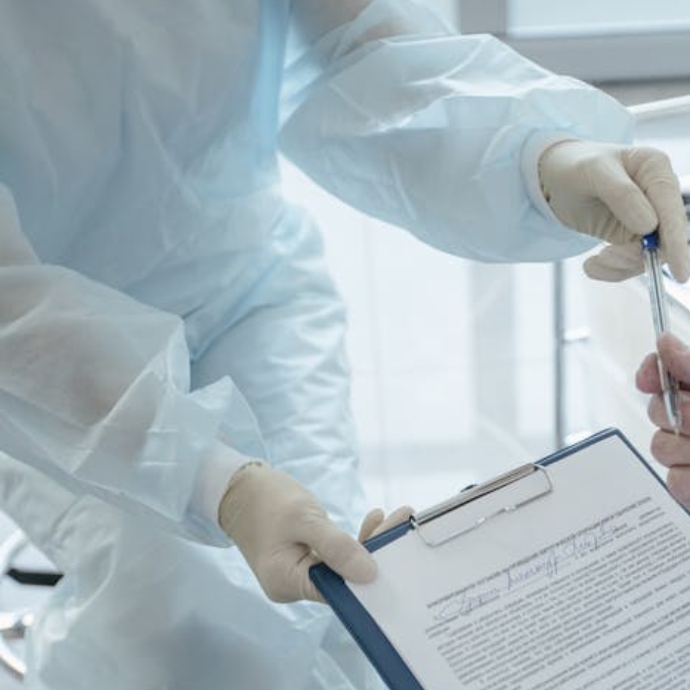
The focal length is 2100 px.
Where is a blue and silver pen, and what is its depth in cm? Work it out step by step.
Position in the image: (659, 327)
Endpoints: (646, 232), (675, 432)
Size in the image = √((675 − 646)² + (432 − 232)²) = 202 px
True size ≈ 11.9 cm
Depth = focal length × true size ÷ size in the image = 2100 × 11.9 ÷ 202 = 123.7 cm
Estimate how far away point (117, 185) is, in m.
1.329
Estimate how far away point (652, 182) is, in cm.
129.1
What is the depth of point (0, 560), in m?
1.756
